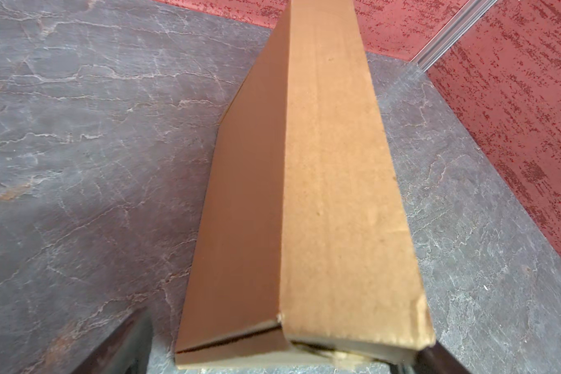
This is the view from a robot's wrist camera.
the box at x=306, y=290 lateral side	Right
